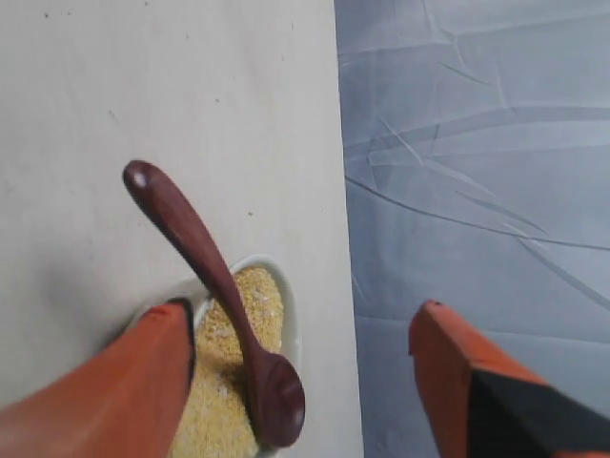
If the spoon seen at x=276, y=395 stays put, which way does the handle seen at x=151, y=188 go to reach it, right or left?
Answer: Right
Toward the handle seen at x=151, y=188 in the image: is the spoon seen at x=276, y=395 moved up or down?
Answer: Up
is the spoon seen at x=276, y=395 farther from the camera than the handle seen at x=151, y=188 or closer? one word please
Answer: Farther
